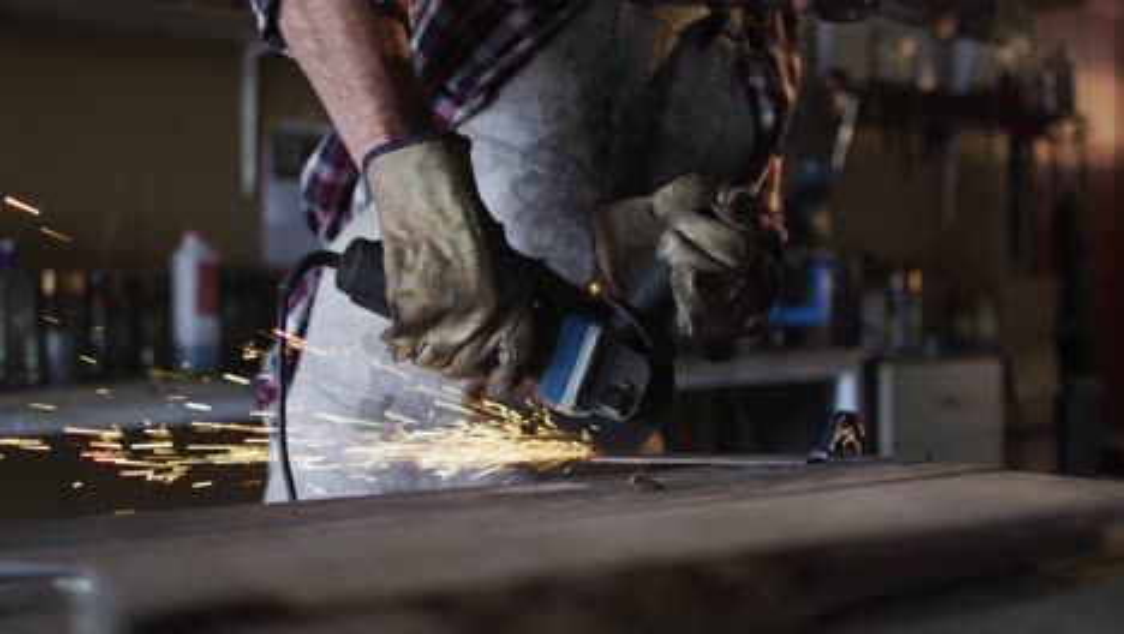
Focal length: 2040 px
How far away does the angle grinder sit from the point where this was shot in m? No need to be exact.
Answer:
1.8 metres
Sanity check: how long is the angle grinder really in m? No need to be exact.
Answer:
0.3 metres
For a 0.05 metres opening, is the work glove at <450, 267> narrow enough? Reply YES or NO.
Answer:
NO
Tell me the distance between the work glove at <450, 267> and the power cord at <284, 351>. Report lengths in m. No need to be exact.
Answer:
0.3 metres
